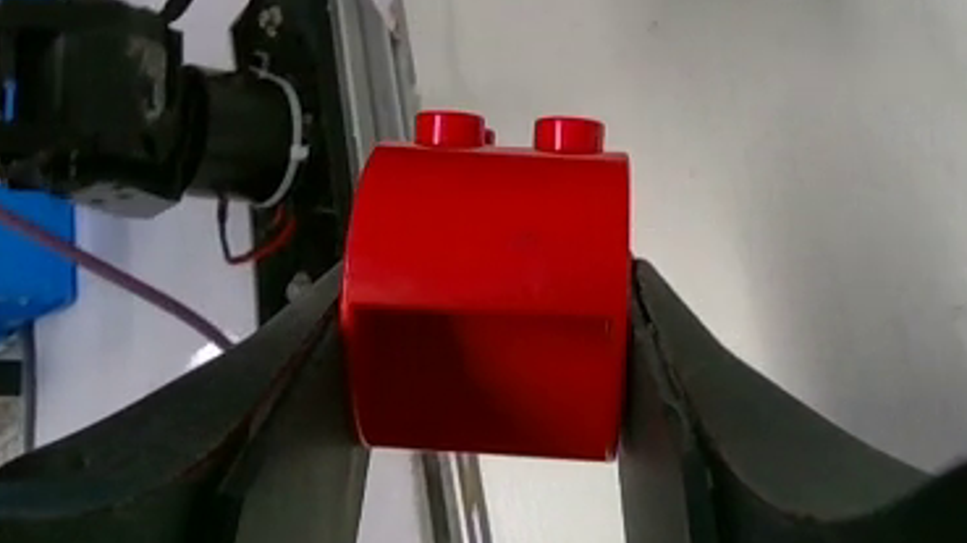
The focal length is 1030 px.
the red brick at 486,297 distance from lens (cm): 11
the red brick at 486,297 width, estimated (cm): 3
